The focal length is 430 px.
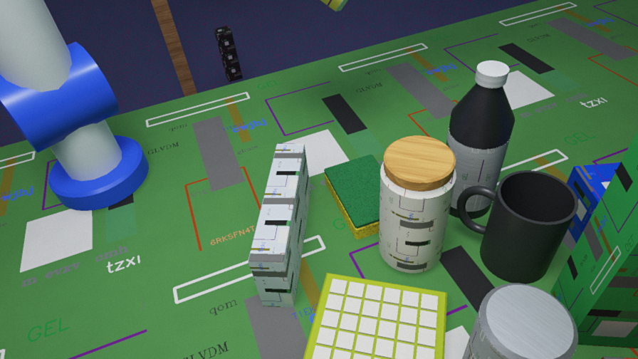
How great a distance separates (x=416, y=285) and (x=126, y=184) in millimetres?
410

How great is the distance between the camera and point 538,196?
0.46 m

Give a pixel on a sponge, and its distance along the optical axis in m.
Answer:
(357,193), 0.543 m

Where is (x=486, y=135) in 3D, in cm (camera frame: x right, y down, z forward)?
(17.2, -4.5, 44.3)

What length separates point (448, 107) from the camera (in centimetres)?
70.2

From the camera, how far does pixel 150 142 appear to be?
0.70m

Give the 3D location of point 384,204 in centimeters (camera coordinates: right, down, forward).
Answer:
(6.5, 2.5, 43.4)

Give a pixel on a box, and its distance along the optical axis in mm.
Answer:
(281,227), 439 mm

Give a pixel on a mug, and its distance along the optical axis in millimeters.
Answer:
[515, 235], 420 millimeters

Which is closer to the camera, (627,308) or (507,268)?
(627,308)

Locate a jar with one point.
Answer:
(415, 202)

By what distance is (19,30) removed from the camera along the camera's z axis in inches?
17.57

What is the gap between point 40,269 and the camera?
53.5cm

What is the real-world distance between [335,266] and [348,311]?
71 millimetres

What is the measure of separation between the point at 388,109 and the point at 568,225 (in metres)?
0.36

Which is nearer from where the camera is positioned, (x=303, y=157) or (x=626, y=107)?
(x=303, y=157)

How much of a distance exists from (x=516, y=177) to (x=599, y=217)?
0.330 feet

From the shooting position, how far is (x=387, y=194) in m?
0.42

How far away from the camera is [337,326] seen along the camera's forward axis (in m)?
0.43

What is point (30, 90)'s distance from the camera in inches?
19.26

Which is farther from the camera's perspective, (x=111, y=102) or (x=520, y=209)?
(x=111, y=102)
